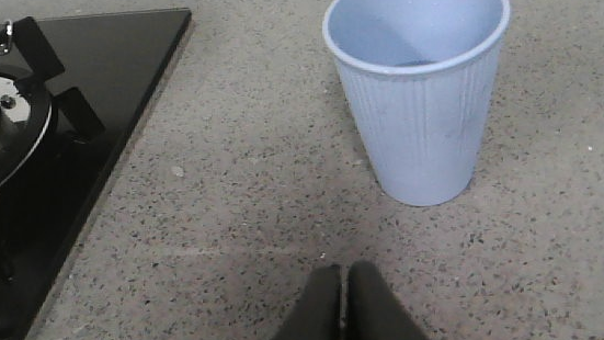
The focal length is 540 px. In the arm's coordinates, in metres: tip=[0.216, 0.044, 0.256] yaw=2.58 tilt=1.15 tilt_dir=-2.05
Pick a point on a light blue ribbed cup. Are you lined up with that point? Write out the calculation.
Light blue ribbed cup: pixel (412, 33)
Where the gripper would land, going straight down: below the picture
Gap right in the picture ≈ 0.029 m
Gap up in the picture ≈ 0.183 m
Picture right, in the arm's axes = (cos(yaw), sin(yaw)) = (cos(2.58), sin(2.58)) = (-0.846, 0.533)
Picture up, in the arm's axes = (-sin(yaw), cos(yaw)) = (-0.533, -0.846)
Move = gap right × picture right + gap up × picture up = 0.029 × (-0.846, 0.533) + 0.183 × (-0.533, -0.846) = (-0.122, -0.139) m
New position = tip + move = (0.216, 0.044) + (-0.122, -0.139) = (0.094, -0.095) m
Distance to move = √((-0.122)² + (-0.139)²) = 0.185 m
Lined up (within 0.02 m)? 0.185 ≥ 0.02, so no
